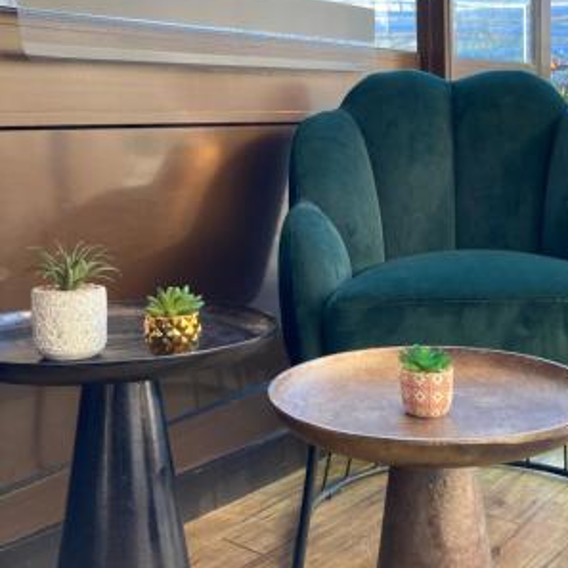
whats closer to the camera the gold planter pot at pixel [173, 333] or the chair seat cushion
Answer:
the gold planter pot
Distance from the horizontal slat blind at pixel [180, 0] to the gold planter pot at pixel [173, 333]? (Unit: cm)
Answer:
69 cm
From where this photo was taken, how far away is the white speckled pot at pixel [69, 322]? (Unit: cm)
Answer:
155 cm
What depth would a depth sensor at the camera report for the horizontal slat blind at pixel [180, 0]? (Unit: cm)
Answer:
205 cm
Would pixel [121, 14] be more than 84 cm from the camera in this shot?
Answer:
yes
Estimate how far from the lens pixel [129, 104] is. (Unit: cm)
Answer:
199 cm
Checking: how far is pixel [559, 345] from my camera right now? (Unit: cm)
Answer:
188 cm
